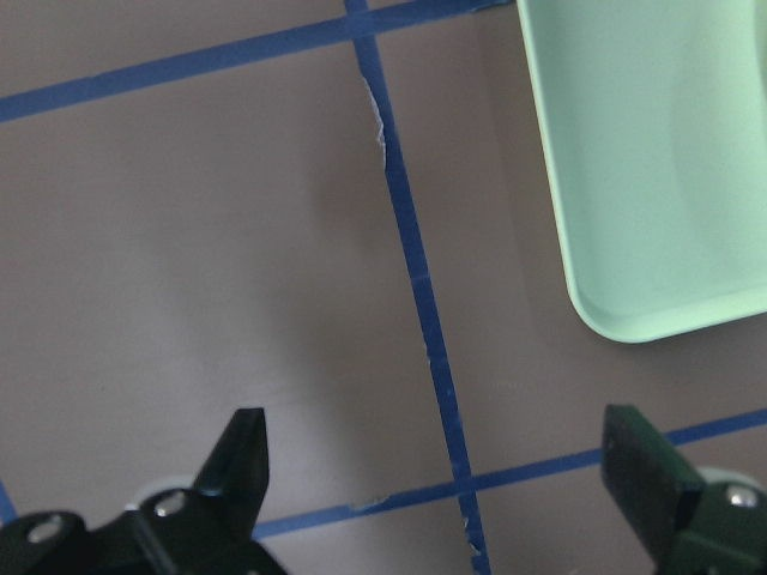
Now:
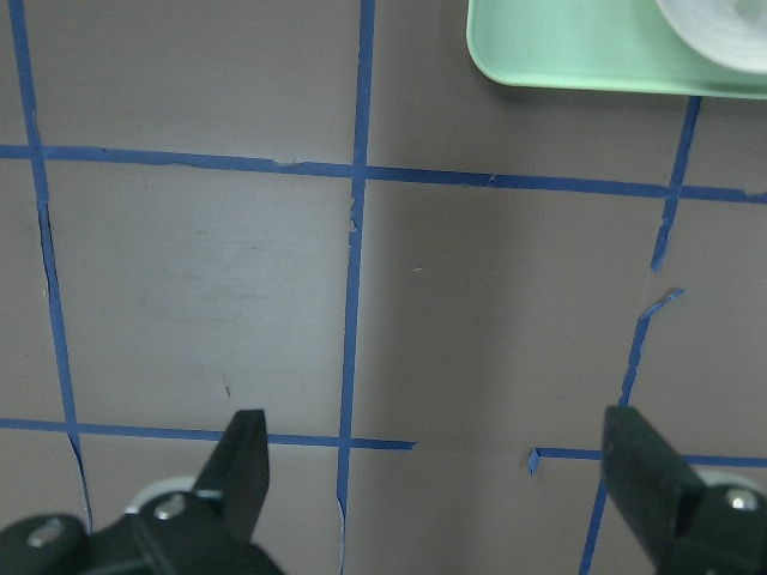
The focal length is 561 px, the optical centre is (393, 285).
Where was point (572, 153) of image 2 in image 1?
[740, 386]
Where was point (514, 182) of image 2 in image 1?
[672, 440]
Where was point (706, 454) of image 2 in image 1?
out of view
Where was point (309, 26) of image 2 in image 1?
[355, 339]
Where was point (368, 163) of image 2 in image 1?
[473, 473]
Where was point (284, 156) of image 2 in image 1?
[362, 496]
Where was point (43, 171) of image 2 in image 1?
out of view
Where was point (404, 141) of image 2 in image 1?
[514, 435]
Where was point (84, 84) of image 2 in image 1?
[82, 487]
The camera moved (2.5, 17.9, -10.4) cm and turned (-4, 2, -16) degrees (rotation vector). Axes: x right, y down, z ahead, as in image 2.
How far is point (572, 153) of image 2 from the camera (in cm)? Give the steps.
In image 1: (740, 386)
Lens distortion: small
With the camera's turn undone = (740, 386) rotated by (4, -2, 16) degrees = (674, 430)
Parallax in y = 430 - 153 = 277 px
Pixels from centre = 430 - 285 = 145 px
Depth = (focal length × move down - pixels from centre × move ahead) / parallax = (561 × 17.9 - 145 × (-10.4)) / 277 = (10041.9 - (-1508)) / 277 = 11549.9 / 277 = 41.7 cm
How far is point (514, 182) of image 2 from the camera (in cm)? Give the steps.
In image 1: (672, 440)
Lens distortion: small
With the camera's turn undone = (672, 440) rotated by (4, -2, 16) degrees = (597, 462)
Parallax in y = 462 - 182 = 280 px
Pixels from centre = 462 - 285 = 177 px
Depth = (focal length × move down - pixels from centre × move ahead) / parallax = (561 × 17.9 - 177 × (-10.4)) / 280 = (10041.9 - (-1840.8)) / 280 = 11882.7 / 280 = 42.4 cm
